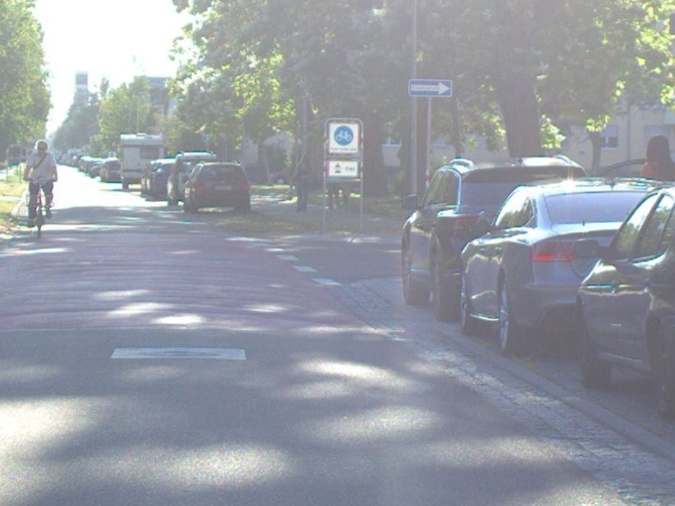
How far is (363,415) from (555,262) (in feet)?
16.2

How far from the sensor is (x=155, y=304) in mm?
28308

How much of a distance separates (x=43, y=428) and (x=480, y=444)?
7.80 feet

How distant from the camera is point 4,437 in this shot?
14.7m

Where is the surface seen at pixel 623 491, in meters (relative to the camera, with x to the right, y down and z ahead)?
(1.33, 1.10, 13.10)

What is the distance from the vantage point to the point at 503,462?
14.0 metres

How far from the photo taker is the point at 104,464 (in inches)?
528

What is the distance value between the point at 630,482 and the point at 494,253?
10.4 m

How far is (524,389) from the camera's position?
19.0 meters

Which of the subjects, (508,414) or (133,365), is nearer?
(508,414)

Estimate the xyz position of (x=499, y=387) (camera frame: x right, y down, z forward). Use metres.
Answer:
(1.11, 0.92, 19.27)

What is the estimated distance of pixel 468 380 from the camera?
768 inches

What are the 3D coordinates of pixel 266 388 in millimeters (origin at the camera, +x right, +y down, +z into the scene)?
(-456, 859, 17936)

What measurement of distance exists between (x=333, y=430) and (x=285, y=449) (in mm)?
983

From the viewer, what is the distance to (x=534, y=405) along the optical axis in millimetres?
17863

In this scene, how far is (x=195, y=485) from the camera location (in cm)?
1265

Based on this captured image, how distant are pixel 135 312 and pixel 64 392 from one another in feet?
30.8

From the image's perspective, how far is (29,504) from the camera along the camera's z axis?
11.9 m

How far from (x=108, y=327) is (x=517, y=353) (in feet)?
13.9
